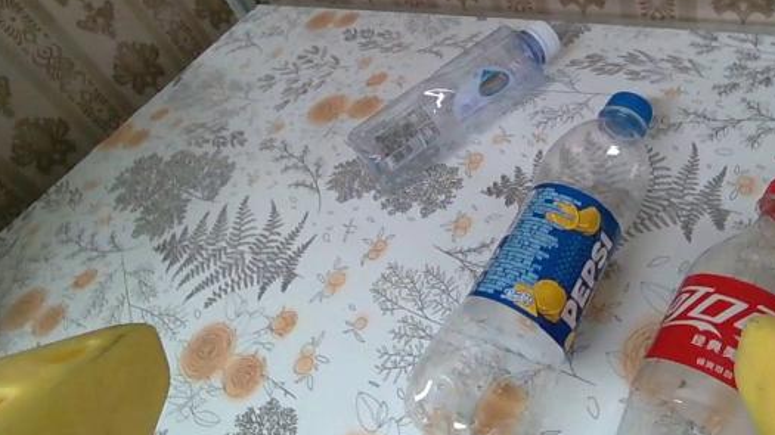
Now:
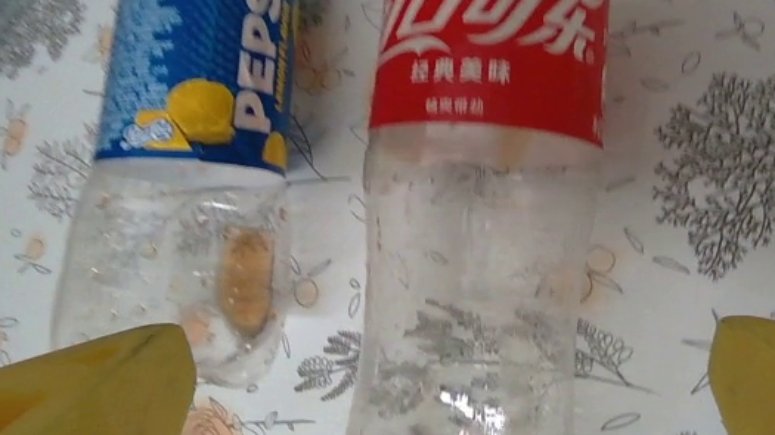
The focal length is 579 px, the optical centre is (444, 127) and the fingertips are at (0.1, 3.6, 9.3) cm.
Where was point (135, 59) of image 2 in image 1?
[525, 254]
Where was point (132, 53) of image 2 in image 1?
[524, 251]
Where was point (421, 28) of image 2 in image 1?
[705, 318]
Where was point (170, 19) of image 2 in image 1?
[552, 243]
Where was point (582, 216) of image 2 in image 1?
out of view
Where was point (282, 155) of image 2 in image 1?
[568, 347]
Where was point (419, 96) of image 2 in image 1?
[694, 353]
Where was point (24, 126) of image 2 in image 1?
[386, 246]
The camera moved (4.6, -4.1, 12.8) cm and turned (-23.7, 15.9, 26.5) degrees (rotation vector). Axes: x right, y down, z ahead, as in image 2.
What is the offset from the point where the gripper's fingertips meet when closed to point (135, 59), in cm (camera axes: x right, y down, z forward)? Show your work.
In image 1: (525, 254)
Lens distortion: small
Without the rotation = (525, 254) rotated by (23.7, -15.9, -26.5) degrees = (359, 6)
Shift in x = 359 - 135 = 224 px
Pixels from centre = 359 - 444 = -85 px
Depth = (focal length * move right - pixels from centre * move ahead) / shift = (579 * 4.6 - (-85) * 12.8) / 224 = (2663.4 - (-1088)) / 224 = 3751.4 / 224 = 16.7 cm
Right of the camera = (x - centre x) * depth / focal length = (135 - 444) * 16.7 / 579 = -8.9 cm
Down from the camera = (y - centre y) * depth / focal length = (59 - 127) * 16.7 / 579 = -2.0 cm
From the fingertips = (right, down, depth) - fingertips = (-8.9, -2.0, 16.7) - (0.1, 3.6, 9.3) = (-9.0, -5.6, 7.4) cm
If I closed now, would that point be between the fingertips? no
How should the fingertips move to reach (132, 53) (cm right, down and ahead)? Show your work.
In image 1: (524, 251)
Lens distortion: small
Without the rotation = (524, 251) rotated by (23.7, -15.9, -26.5) degrees = (357, 3)
Shift in x = 357 - 132 = 225 px
Pixels from centre = 357 - 444 = -87 px
Depth = (focal length * move right - pixels from centre * move ahead) / shift = (579 * 4.6 - (-87) * 12.8) / 225 = (2663.4 - (-1113.6)) / 225 = 3777 / 225 = 16.8 cm
Right of the camera ~ -9.2 cm
Down from the camera ~ -2.2 cm
From the fingertips = (right, down, depth) - fingertips = (-9.2, -2.2, 16.8) - (0.1, 3.6, 9.3) = (-9.3, -5.8, 7.5) cm
If I closed now, would that point be between the fingertips? no
